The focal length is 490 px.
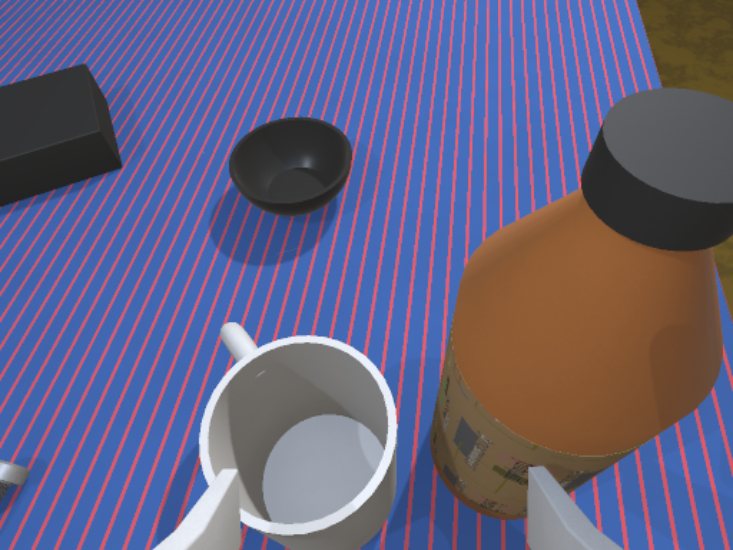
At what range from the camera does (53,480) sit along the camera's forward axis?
25.0cm

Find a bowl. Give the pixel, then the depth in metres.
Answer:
[291, 165], 0.363 metres

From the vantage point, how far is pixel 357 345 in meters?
0.284

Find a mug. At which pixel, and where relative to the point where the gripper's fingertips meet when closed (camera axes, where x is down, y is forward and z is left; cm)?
(304, 440), offset (2.0, 11.5, 3.6)

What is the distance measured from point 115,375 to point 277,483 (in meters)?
0.116

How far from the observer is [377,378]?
179mm

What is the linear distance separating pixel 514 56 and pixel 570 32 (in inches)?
2.59

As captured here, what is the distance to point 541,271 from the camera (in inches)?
4.44

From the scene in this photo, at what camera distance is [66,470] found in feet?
0.829

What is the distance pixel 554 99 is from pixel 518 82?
1.36 inches

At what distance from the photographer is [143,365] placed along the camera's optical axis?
0.931ft

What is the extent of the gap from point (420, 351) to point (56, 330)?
0.723 ft

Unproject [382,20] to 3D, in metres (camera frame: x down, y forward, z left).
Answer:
(-0.246, 0.477, -0.016)

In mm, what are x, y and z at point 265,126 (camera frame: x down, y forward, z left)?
(-104, 346, 71)

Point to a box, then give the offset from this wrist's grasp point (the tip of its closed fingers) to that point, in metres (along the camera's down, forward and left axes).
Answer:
(53,133), offset (-0.164, 0.211, 0.225)

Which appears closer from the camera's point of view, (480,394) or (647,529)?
(480,394)

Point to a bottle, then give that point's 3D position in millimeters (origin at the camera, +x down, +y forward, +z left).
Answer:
(591, 310), at (8, 106, -48)

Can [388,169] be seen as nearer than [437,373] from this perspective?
No

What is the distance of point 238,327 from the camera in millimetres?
210

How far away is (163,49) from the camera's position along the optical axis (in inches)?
18.40

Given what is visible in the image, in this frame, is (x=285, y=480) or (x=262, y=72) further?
(x=262, y=72)
